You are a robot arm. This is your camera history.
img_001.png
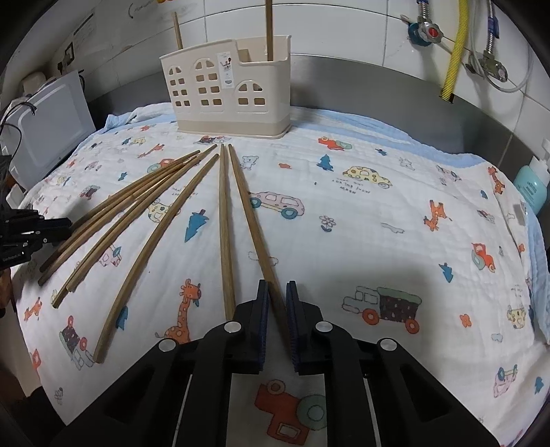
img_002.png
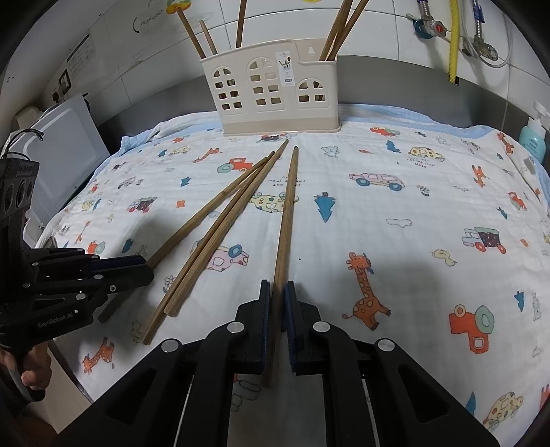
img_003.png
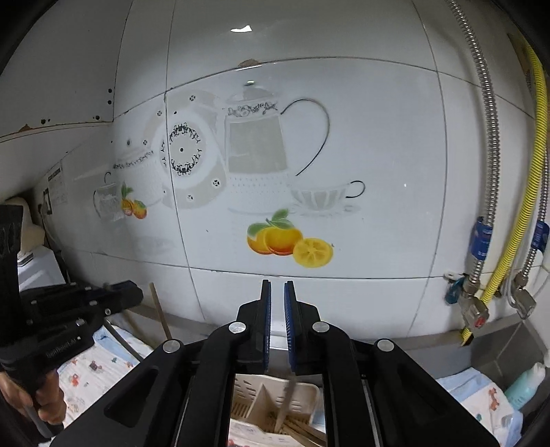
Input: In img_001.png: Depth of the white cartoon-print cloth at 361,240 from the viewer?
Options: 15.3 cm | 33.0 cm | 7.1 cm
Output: 15.3 cm
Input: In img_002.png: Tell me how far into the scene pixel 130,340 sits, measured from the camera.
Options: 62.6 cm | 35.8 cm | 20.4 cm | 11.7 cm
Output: 11.7 cm
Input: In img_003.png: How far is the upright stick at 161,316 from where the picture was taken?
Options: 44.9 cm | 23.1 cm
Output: 23.1 cm
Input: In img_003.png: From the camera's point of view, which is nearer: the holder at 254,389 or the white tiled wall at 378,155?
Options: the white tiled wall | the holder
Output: the white tiled wall
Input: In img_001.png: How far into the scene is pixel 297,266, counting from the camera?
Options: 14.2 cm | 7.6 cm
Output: 14.2 cm
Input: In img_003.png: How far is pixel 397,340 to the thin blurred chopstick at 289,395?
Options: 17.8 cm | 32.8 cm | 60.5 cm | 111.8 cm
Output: 17.8 cm
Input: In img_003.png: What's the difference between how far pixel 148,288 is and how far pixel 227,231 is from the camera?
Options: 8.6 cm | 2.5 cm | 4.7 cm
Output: 8.6 cm
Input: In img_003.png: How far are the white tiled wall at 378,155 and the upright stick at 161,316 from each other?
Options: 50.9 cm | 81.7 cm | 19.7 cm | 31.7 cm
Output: 31.7 cm
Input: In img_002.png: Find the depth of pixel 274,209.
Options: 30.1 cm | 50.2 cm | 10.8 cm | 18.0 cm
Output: 18.0 cm
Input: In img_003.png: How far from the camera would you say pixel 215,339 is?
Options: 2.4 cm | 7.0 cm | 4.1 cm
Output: 7.0 cm
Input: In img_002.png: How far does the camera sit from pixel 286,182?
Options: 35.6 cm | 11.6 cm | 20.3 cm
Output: 20.3 cm
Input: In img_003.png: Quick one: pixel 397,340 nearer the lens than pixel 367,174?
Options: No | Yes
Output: No
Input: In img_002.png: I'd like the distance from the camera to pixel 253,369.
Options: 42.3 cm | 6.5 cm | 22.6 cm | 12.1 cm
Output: 6.5 cm
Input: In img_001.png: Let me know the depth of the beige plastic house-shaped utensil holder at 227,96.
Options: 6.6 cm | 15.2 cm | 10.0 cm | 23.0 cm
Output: 23.0 cm
